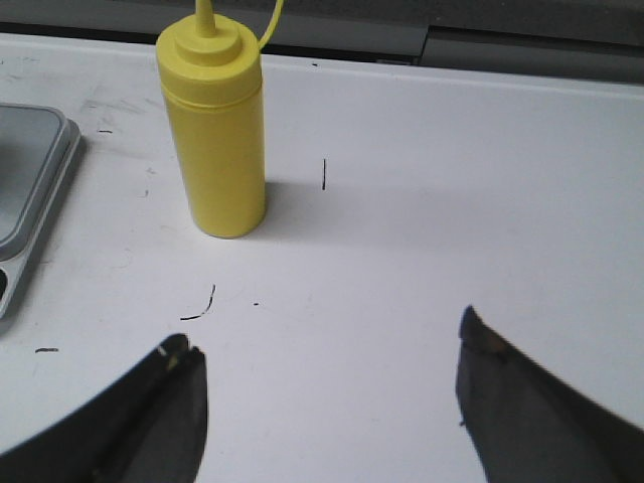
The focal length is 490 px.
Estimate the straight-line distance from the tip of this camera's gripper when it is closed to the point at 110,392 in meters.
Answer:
0.05

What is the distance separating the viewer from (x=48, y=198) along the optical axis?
394 mm

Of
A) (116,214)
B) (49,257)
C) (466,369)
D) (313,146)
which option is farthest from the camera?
(313,146)

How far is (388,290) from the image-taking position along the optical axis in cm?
39.9

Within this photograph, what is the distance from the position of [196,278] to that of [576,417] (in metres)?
0.34

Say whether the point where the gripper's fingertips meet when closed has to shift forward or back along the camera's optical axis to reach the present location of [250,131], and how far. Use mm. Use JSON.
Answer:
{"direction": "forward", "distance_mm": 205}

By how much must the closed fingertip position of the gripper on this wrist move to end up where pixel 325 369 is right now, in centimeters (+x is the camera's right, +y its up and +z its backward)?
(0.2, -6.9, -24.1)

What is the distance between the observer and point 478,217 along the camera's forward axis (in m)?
0.45

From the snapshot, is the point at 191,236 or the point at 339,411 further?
the point at 191,236

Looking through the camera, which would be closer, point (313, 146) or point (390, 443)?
point (390, 443)

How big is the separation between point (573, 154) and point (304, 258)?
0.985 feet

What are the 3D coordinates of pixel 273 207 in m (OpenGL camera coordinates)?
(-0.040, 0.019, -0.435)

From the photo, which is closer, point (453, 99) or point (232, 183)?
point (232, 183)

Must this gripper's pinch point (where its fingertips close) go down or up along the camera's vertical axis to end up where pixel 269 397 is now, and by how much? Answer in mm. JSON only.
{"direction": "down", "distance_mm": 84}

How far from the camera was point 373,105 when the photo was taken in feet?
1.71

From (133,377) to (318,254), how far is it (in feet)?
1.06

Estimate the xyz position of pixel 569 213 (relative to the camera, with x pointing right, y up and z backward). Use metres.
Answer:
(0.229, 0.015, -0.457)

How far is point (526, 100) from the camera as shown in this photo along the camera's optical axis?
54.4 centimetres

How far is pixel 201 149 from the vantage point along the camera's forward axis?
12.70 inches

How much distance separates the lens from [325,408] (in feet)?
1.12

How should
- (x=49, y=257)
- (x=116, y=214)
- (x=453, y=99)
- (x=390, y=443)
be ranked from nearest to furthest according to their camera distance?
(x=390, y=443) < (x=49, y=257) < (x=116, y=214) < (x=453, y=99)

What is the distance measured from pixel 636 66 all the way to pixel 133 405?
651 mm

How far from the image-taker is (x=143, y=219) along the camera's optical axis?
0.42 meters

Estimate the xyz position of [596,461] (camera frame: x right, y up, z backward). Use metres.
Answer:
(0.035, -0.029, -0.063)

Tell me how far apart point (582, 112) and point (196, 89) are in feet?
1.44

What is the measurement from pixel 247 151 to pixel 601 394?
0.31 metres

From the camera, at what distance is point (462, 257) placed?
0.42 metres
